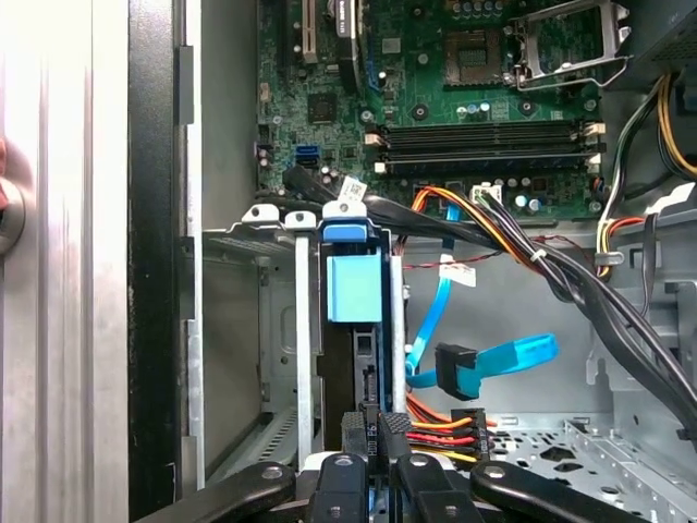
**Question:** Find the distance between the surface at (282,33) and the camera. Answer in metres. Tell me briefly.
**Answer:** Along the camera's viewing axis, the surface at (282,33) is 0.321m out.

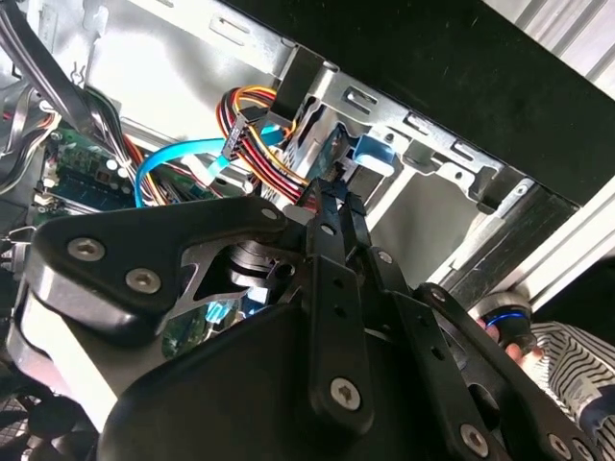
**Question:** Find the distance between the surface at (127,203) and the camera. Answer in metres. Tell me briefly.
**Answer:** Along the camera's viewing axis, the surface at (127,203) is 0.305m out.

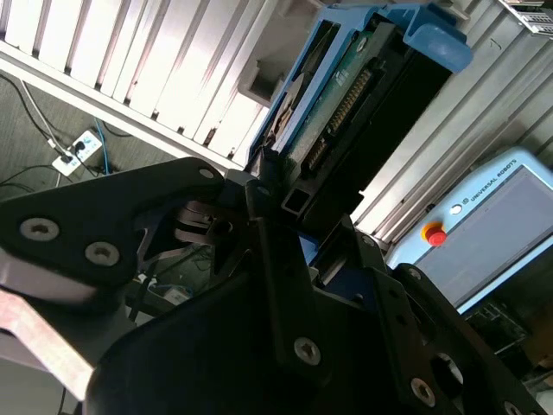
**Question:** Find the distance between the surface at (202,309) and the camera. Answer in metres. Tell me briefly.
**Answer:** Along the camera's viewing axis, the surface at (202,309) is 0.071m out.

